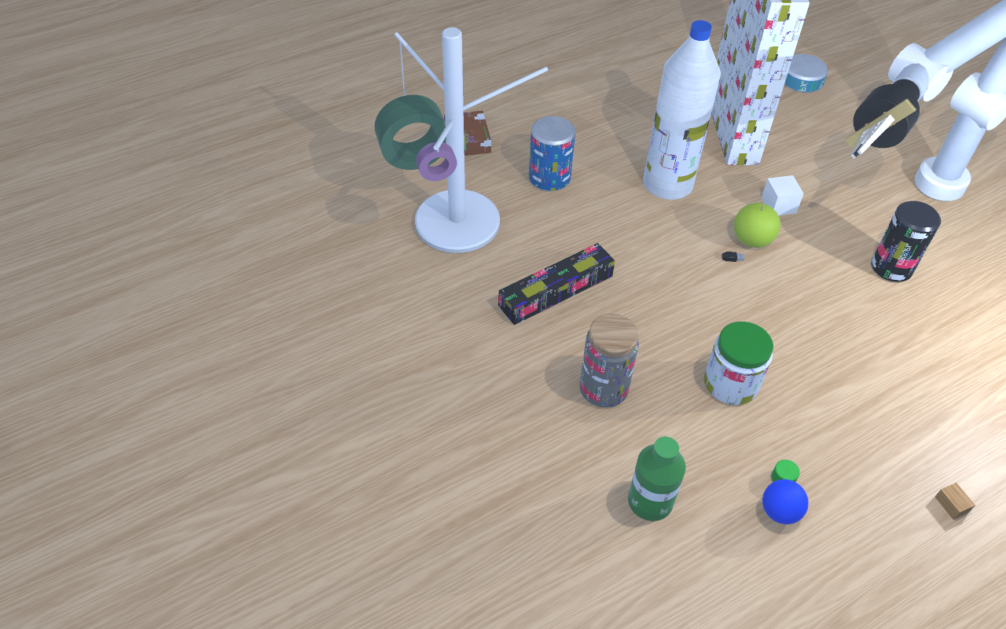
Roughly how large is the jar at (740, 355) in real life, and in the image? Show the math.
True span ~ 11.9 cm
Opposite edges: (725, 402), (752, 323)
Span in the image = sqrt((752 - 725)**2 + (402 - 323)**2) = 83 px
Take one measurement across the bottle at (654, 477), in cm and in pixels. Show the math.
True span ~ 5.6 cm
Opposite edges: (634, 472), (680, 485)
Span in the image = sqrt((680 - 634)**2 + (485 - 472)**2) = 48 px
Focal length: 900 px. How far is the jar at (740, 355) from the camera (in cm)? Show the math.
Distance = focal length * true span / span in the image = 900 * 11.9 / 83 = 129.0 cm
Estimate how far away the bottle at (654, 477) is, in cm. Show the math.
Distance = focal length * true span / span in the image = 900 * 5.6 / 48 = 105.0 cm
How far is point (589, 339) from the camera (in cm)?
119.8
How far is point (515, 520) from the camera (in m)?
1.167
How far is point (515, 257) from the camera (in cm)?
146.0
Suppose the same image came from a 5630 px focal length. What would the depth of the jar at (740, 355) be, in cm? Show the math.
Distance = focal length * true span / span in the image = 5630 * 11.9 / 83 = 807.2 cm
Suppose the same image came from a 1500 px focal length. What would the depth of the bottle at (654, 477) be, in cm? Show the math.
Distance = focal length * true span / span in the image = 1500 * 5.6 / 48 = 175.0 cm
